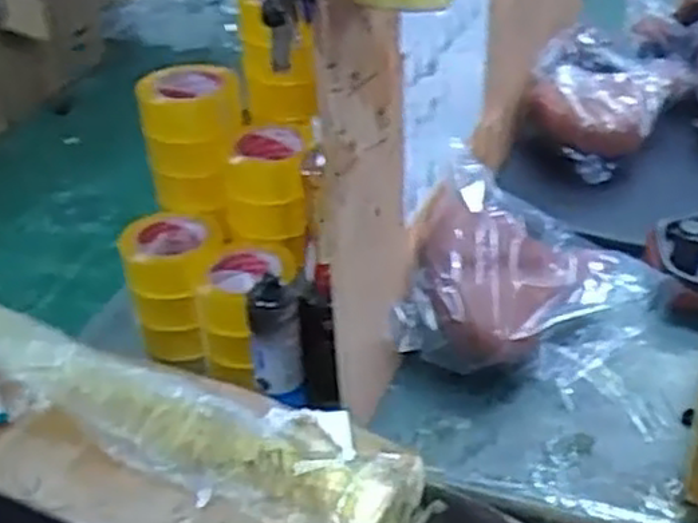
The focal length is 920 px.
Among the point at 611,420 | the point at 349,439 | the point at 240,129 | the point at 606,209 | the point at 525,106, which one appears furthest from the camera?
the point at 525,106

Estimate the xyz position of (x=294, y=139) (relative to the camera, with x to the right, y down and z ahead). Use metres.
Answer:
(-0.062, -0.142, 1.085)

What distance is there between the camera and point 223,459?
0.84 meters

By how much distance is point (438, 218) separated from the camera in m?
1.00

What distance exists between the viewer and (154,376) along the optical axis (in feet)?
2.93

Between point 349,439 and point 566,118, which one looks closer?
point 349,439

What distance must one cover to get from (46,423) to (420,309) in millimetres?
379

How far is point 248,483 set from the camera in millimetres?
818

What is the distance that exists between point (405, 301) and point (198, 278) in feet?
0.77

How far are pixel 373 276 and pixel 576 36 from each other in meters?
0.73

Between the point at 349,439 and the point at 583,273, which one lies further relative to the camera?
the point at 583,273

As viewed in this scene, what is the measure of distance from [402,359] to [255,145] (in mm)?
306

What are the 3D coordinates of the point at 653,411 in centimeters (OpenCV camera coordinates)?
(33.4, 16.6, 98.0)

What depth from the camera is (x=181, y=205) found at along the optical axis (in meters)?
1.11

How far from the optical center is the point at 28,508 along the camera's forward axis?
823 mm

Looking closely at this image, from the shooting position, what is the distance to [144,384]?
88.8 centimetres

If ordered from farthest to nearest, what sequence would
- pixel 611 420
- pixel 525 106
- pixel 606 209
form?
pixel 525 106 > pixel 606 209 > pixel 611 420

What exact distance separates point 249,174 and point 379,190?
8.44 inches

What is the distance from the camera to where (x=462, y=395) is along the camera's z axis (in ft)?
3.30

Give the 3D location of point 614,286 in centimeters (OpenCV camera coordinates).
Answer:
(29.4, 2.9, 99.4)

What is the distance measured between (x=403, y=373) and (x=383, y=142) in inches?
10.83

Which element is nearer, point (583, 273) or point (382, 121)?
point (382, 121)

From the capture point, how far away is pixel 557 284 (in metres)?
1.00
